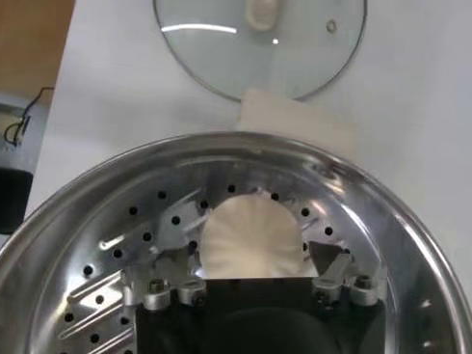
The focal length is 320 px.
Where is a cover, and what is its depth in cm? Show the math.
Position in the image: (222, 39)
Edge pixels: (170, 50), (355, 50)
Apparent size = 355 - 170 = 185 px
True size ~ 24.7 cm
Distance from the camera = focal length * true size / apparent size = 320 * 24.7 / 185 = 42.7 cm
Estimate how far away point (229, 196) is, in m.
0.253
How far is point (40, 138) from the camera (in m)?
0.861
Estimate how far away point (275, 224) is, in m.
0.232
